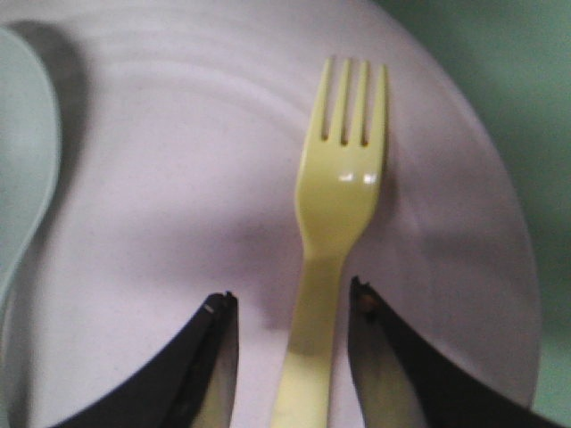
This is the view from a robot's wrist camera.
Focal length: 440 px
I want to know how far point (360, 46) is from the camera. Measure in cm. 12.0 centimetres
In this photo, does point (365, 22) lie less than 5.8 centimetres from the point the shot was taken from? Nope
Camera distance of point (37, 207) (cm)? 14.2 centimetres
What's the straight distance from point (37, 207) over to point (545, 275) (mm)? 163 millimetres
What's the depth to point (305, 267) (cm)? 13.7 centimetres
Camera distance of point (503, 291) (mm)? 117 millimetres
